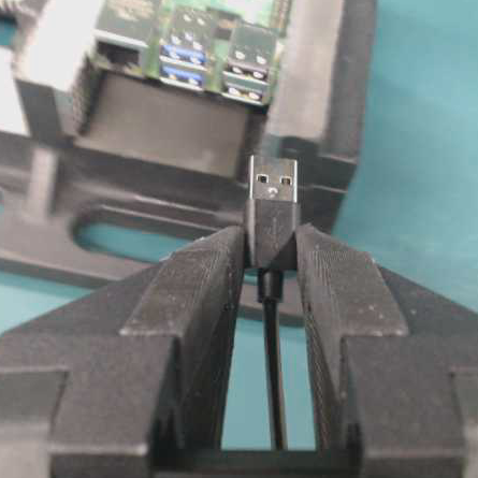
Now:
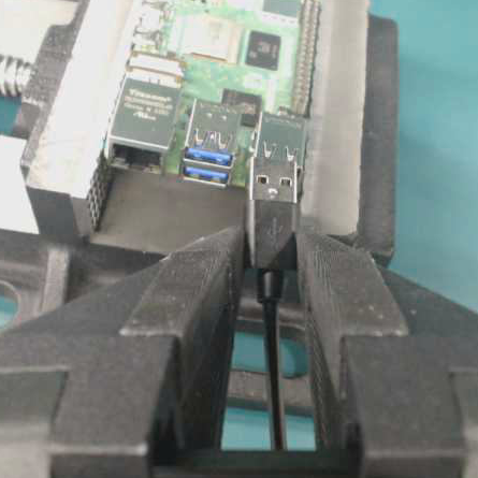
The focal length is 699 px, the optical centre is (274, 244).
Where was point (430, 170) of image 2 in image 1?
[421, 111]
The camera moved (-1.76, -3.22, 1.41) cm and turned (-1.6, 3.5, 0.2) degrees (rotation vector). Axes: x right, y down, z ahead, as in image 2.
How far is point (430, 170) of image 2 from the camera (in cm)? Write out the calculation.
Same point in image 1: (421, 111)
Lens distortion: small
Without the rotation = (421, 111) rotated by (1.6, -3.5, -0.2) degrees = (377, 92)
Disparity in y = 92 - 170 = -78 px
Pixels from centre = 92 - 244 = -152 px
Depth = (focal length × move down - pixels from centre × move ahead) / disparity = (699 × (-3.22) - (-152) × 1.41) / (-78) = (-2250.78 - (-214.32)) / (-78) = -2036.46 / (-78) = 26.1 cm
